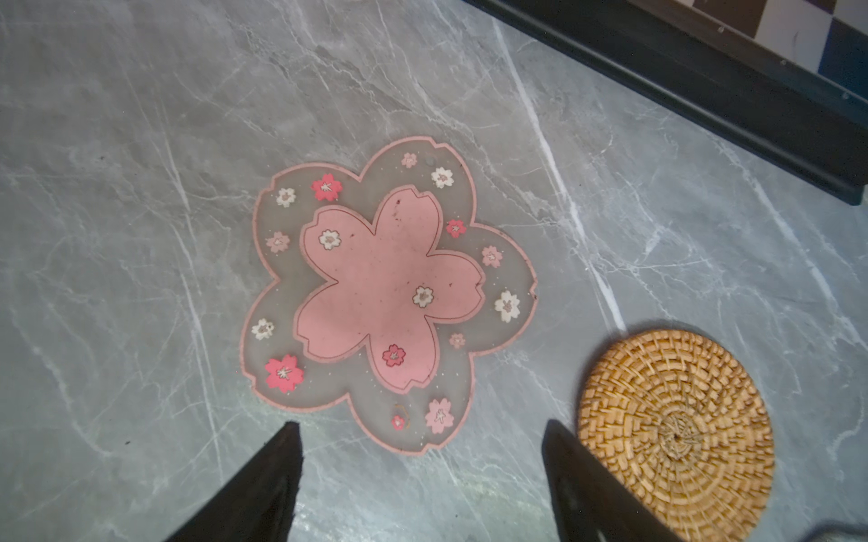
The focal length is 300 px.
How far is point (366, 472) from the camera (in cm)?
14.9
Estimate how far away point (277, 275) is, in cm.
15.8
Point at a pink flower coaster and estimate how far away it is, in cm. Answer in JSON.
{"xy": [389, 295], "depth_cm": 16.0}
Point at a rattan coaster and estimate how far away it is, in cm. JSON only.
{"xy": [676, 432], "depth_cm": 15.8}
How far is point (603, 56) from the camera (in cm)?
18.3
